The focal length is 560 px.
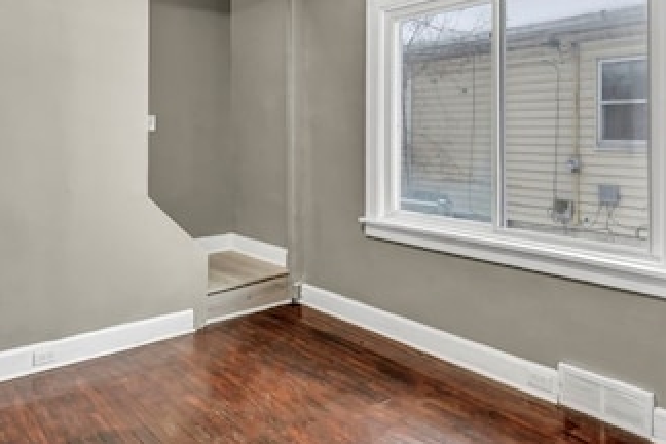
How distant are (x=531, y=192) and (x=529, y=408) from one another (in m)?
1.06

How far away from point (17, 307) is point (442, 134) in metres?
2.59

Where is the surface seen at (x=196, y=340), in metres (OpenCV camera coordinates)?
(-0.85, 0.72, 3.64)

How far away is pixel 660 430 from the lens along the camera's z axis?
7.99ft

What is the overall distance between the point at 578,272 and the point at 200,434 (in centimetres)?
186

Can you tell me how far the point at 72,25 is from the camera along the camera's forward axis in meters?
3.14

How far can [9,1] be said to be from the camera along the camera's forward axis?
2.92 meters

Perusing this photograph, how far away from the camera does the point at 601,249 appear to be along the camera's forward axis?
2650 millimetres

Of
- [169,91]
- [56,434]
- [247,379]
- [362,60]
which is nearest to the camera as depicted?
[56,434]

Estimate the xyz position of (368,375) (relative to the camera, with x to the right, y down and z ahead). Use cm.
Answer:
(20, 82, 315)

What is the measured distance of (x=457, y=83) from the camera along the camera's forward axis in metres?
3.29

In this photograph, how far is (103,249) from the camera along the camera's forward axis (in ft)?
11.1

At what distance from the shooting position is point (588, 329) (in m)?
2.66

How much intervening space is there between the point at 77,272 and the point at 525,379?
2519mm

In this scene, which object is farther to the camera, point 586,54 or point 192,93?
point 192,93

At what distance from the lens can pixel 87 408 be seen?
282cm

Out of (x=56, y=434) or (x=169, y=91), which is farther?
(x=169, y=91)

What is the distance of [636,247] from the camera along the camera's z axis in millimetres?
2543

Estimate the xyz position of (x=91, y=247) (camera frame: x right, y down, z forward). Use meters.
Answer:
(-1.41, 0.14, 3.35)

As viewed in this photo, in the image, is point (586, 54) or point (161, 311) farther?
point (161, 311)

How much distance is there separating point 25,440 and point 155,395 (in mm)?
587

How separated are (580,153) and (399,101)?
1286 mm

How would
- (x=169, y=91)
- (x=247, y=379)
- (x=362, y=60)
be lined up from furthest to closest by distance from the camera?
(x=169, y=91)
(x=362, y=60)
(x=247, y=379)
